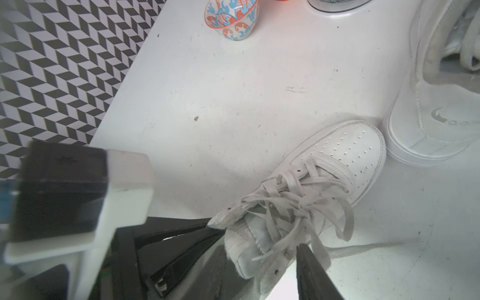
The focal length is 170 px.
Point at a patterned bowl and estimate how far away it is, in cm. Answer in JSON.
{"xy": [230, 16], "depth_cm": 35.8}
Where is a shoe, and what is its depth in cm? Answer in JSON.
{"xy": [430, 126], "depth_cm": 13.6}
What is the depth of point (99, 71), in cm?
44.8
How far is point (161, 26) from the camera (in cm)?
50.0
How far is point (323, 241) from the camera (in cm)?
20.8
